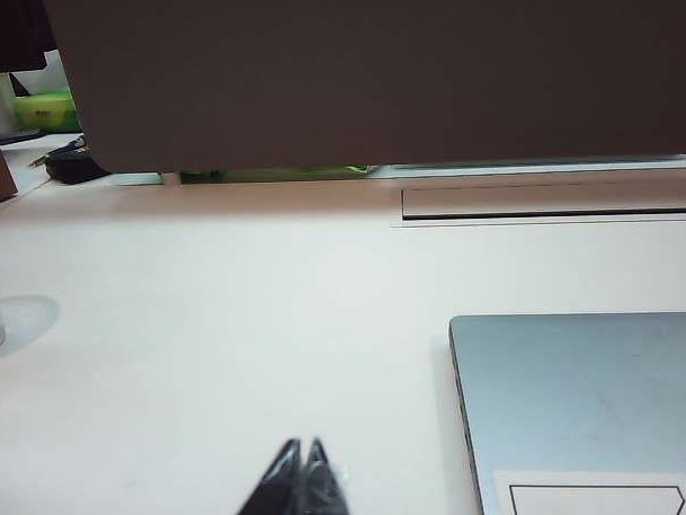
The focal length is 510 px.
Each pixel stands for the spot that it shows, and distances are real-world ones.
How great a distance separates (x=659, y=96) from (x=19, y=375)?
69.7 cm

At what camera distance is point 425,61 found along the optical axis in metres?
0.601

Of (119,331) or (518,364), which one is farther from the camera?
(119,331)

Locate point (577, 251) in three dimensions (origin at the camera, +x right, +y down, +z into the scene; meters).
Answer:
(0.220, -0.005, 0.477)

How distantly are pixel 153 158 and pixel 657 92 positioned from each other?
64.0 cm

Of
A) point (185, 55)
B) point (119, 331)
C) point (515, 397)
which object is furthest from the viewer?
point (185, 55)

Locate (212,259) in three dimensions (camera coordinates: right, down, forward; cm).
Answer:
(-13.1, 0.2, 51.5)

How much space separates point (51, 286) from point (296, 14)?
1.280 feet

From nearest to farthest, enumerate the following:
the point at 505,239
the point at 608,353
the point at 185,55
the point at 608,353
the point at 505,239
the point at 185,55

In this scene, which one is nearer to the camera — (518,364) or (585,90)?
(518,364)

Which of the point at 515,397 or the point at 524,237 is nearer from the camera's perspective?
the point at 515,397

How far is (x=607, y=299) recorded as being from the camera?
40.7 centimetres

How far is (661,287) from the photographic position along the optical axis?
0.416m

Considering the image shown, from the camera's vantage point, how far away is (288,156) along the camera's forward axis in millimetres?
685

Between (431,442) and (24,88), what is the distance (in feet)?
3.786

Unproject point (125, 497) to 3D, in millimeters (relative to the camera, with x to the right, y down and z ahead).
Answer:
(-116, 128, 278)

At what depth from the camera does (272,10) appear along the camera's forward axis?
58.9 cm

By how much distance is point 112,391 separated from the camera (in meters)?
0.353

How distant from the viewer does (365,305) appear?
423 mm

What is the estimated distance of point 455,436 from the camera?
29.7 centimetres

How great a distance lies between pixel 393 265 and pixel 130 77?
1.403 ft

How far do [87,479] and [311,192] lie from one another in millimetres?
438

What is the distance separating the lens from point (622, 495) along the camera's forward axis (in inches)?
9.23
